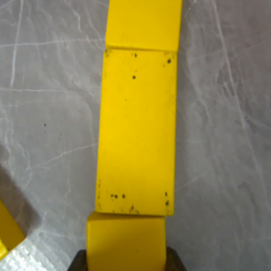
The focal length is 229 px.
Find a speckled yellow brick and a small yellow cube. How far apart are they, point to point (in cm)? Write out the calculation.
Speckled yellow brick: pixel (137, 130), depth ≈ 9.1 cm
Small yellow cube: pixel (126, 251), depth ≈ 8.7 cm
Gap in the image plane ≈ 4.3 cm
Depth gap = 9.1 - 8.7 = 0.4 cm
Distance = √(gap in the image plane² + depth gap²) = √(4.3² + 0.4²) = 4.3 cm
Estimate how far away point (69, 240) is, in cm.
10.1
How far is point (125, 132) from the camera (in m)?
0.09
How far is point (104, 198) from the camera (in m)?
0.09
